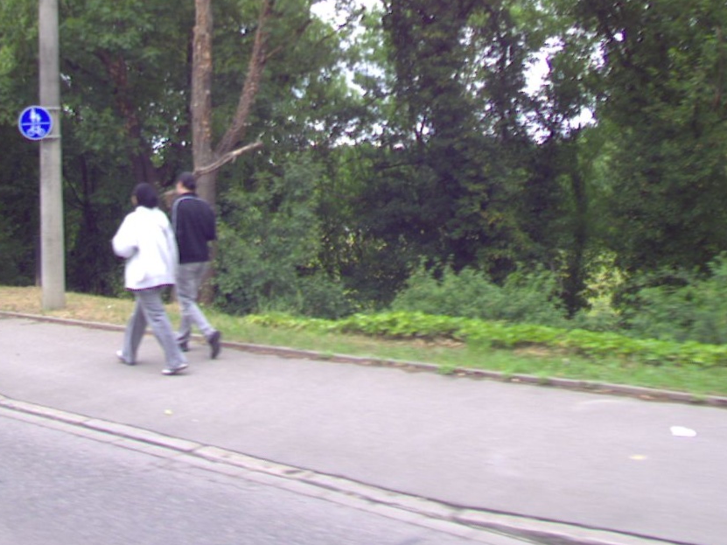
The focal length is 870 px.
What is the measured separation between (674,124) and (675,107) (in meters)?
2.08

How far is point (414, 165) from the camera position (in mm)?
22719

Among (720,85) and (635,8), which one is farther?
(635,8)

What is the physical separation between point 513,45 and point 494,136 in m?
5.22

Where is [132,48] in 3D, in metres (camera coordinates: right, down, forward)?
(-3.86, -3.64, 14.08)

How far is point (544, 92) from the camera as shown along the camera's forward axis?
3019 centimetres

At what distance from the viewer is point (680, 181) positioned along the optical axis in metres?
20.5

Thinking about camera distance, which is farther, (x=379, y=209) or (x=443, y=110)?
(x=379, y=209)

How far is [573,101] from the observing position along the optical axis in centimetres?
2942

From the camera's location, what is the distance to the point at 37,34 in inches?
525

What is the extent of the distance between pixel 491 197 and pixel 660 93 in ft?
16.8

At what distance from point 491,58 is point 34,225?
14206 millimetres

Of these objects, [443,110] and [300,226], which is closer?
[300,226]

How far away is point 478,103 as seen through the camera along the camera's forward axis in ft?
66.3

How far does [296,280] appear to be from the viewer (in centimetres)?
1401

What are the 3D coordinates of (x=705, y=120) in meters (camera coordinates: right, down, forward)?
(7.53, -3.32, 20.07)

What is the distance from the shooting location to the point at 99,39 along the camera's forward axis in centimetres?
1452

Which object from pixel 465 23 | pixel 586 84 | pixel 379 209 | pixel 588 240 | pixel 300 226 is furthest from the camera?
pixel 588 240

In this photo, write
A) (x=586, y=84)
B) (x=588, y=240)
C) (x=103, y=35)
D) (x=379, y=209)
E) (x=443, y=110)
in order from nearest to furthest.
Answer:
(x=103, y=35) < (x=443, y=110) < (x=379, y=209) < (x=586, y=84) < (x=588, y=240)

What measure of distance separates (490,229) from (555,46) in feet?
38.4

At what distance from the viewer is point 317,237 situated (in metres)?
12.8

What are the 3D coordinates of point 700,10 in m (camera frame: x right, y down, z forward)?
(8.12, -6.23, 21.75)

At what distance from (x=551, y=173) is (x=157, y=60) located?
1649 centimetres
